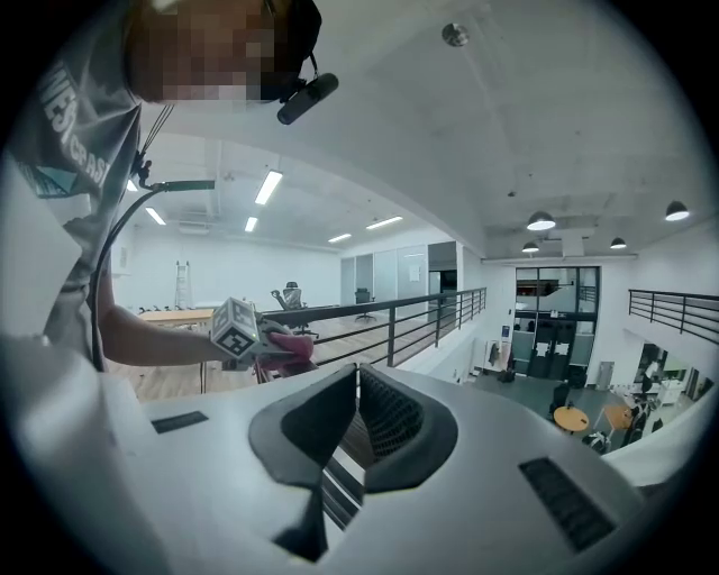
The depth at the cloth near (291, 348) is 13.9 inches.
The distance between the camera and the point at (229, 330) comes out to 9.6 inches.
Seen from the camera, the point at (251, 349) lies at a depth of 11.2 inches.
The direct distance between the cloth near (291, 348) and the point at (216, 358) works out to 6.3 inches.
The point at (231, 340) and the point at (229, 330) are 0.8 inches apart.
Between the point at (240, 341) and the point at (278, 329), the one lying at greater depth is the point at (278, 329).
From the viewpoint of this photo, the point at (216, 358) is 10.3 inches away.
